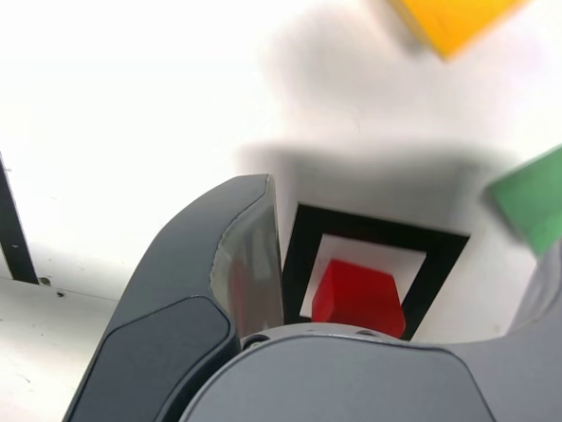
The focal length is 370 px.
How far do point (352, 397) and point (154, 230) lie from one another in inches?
7.59

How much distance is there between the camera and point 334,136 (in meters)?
0.181

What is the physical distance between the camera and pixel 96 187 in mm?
210

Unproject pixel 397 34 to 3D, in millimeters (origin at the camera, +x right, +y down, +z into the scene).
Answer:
(48, -73, 154)

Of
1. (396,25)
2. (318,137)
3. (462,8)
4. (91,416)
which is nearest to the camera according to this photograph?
(91,416)

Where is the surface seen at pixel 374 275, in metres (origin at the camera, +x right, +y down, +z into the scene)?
(0.056, 0.038, 0.221)

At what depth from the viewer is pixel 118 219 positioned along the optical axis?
0.724ft

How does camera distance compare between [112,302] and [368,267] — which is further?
[112,302]

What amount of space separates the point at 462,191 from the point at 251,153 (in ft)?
0.359

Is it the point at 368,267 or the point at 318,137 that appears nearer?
the point at 318,137

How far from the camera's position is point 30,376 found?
0.331m

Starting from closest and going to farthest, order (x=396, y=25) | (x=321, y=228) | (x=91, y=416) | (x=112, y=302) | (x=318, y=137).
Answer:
(x=91, y=416)
(x=396, y=25)
(x=318, y=137)
(x=321, y=228)
(x=112, y=302)

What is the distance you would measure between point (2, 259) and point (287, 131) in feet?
0.724

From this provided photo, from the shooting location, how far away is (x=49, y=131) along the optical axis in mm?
193

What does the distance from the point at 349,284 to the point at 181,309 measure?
0.491 feet

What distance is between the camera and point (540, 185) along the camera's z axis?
0.165m

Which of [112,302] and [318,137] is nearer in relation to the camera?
[318,137]

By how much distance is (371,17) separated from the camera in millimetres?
152

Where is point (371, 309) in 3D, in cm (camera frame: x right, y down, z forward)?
(4.7, 5.2, 19.6)

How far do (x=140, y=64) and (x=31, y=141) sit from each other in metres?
0.082

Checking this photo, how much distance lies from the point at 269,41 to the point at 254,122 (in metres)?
0.038

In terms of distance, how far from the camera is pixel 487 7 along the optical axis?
112 millimetres

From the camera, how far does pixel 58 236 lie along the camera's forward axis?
0.233 metres
